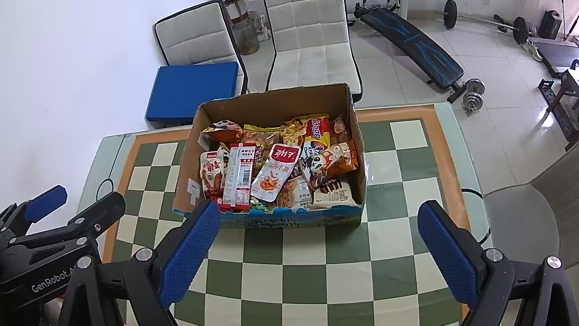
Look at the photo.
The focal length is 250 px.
What's your best estimate of how long the white-and-red pouch is? Answer in a sentence.
Answer: The physical length of the white-and-red pouch comes to roughly 4.6 inches.
So how far is the tall red-and-white carton at pixel (237,176) from the white-and-red pouch at pixel (276,172)? Answer in a sentence.
Answer: Measured point to point, the tall red-and-white carton and the white-and-red pouch are 2.9 inches apart.
Which of these two is further from the camera: the green-and-cream checkered table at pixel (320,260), the white-and-red pouch? Answer in a sentence.
Answer: Of the green-and-cream checkered table and the white-and-red pouch, the more distant from the viewpoint is the white-and-red pouch.
